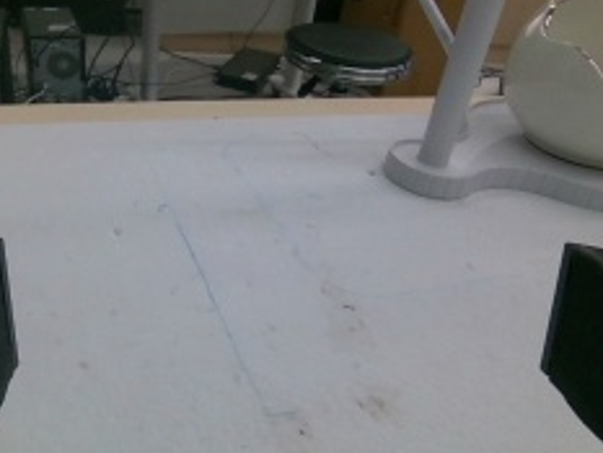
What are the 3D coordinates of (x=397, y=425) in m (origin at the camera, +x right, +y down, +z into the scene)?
(0.035, 0.076, 0.219)

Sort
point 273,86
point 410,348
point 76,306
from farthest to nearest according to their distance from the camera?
1. point 273,86
2. point 410,348
3. point 76,306

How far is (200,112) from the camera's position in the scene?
0.468 m

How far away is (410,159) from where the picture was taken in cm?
38.8

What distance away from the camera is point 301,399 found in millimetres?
220

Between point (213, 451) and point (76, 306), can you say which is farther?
point (76, 306)

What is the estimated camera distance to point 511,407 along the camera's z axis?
0.239 m

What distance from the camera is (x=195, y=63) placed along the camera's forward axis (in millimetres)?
2444

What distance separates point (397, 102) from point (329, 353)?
36.0 centimetres

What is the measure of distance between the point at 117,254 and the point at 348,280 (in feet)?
0.381

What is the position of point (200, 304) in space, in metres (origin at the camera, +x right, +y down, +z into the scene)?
(-0.047, 0.036, 0.254)

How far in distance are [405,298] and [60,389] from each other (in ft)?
0.545

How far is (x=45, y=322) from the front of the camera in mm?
225

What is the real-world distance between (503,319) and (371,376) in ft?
0.280

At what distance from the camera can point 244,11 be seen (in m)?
2.477

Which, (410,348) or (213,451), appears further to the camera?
(410,348)

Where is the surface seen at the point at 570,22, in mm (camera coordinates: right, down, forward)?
(192, -148, 437)

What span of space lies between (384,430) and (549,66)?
0.282 meters

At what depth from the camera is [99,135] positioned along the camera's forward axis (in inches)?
14.67

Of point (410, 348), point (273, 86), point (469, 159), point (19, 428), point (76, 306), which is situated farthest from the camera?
point (273, 86)

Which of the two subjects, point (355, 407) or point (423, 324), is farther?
point (423, 324)

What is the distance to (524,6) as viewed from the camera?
3.137 m

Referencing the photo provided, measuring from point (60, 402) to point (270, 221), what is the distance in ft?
0.526
